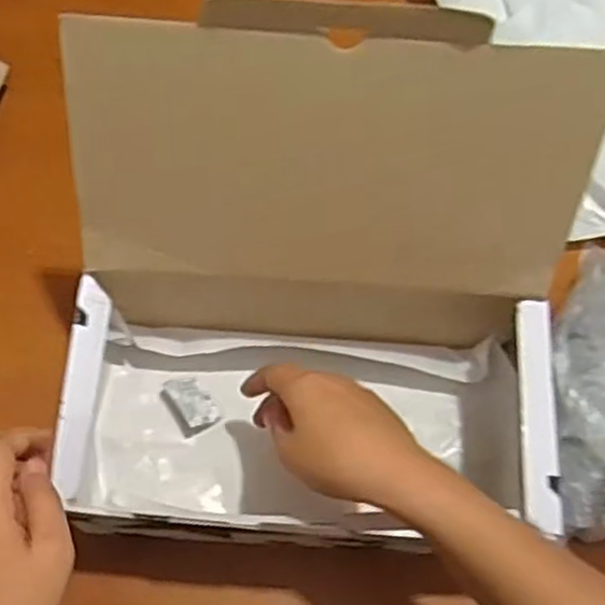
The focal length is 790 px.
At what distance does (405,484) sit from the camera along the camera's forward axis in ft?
1.23

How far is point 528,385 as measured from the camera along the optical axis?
46.5 cm

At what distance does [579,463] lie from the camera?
20.13 inches

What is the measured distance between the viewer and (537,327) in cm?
48.1

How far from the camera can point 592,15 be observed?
675 millimetres

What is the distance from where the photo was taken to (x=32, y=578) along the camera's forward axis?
342 mm

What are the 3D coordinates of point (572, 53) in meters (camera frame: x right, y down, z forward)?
(0.130, -0.119, 0.415)

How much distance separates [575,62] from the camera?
417mm

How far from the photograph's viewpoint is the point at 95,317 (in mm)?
468

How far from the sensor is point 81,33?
0.40 meters

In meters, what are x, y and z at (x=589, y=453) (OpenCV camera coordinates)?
(0.180, 0.098, 0.507)

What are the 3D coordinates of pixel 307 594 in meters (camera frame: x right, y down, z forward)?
(0.002, 0.217, 0.563)
